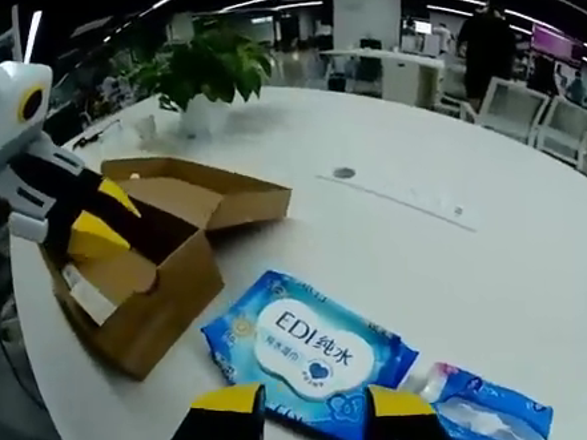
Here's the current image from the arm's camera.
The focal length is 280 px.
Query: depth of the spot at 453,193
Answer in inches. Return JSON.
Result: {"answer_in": 17.4}
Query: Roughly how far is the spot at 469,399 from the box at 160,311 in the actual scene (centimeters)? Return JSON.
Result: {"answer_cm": 27.7}
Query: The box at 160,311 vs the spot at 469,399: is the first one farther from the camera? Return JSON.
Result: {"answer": true}
